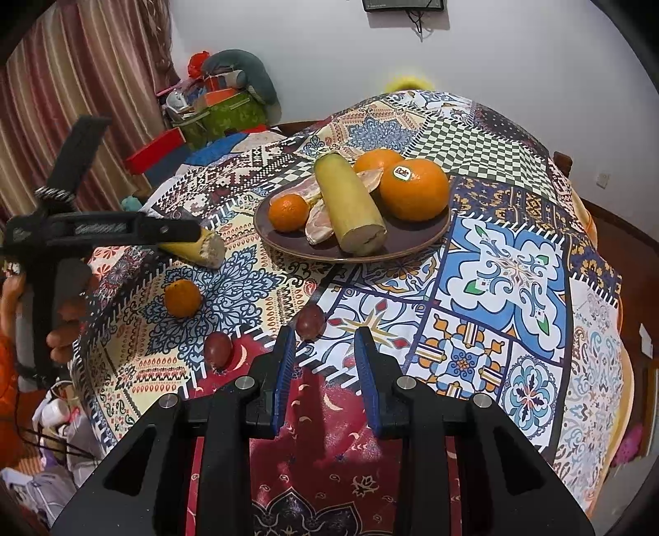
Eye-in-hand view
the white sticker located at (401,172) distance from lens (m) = 0.197
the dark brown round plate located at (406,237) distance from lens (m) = 0.207
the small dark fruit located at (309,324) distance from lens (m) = 0.167
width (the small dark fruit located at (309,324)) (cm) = 2.0
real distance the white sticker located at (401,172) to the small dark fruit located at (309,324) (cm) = 14.5
